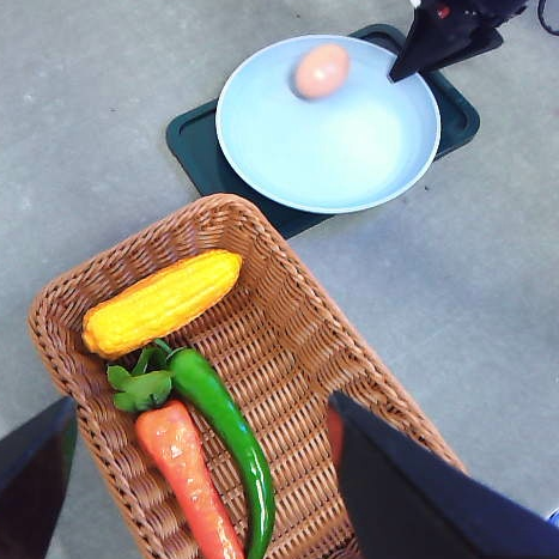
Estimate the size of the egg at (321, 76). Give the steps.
Physical size ≈ 4.9 cm
Edges: (321, 44), (321, 96)
Size in pixels = 96 - 44 = 52 px
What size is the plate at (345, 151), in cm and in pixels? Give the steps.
Physical size ≈ 20.5 cm
Edges: (217, 123), (439, 123)
Size in pixels = 439 - 217 = 222 px
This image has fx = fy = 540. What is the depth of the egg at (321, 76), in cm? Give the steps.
Depth = focal length × physical size / size in pixels = 540 × 4.9 / 52 = 50.9 cm
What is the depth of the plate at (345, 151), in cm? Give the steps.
Depth = focal length × physical size / size in pixels = 540 × 20.5 / 222 = 49.9 cm
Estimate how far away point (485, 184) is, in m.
0.506
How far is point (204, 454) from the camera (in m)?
0.405
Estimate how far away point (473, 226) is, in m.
0.489
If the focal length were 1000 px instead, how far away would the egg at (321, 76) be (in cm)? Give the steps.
Depth = focal length × physical size / size in pixels = 1000 × 4.9 / 52 = 94.2 cm
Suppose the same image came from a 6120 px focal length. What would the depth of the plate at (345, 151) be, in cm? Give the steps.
Depth = focal length × physical size / size in pixels = 6120 × 20.5 / 222 = 565.1 cm
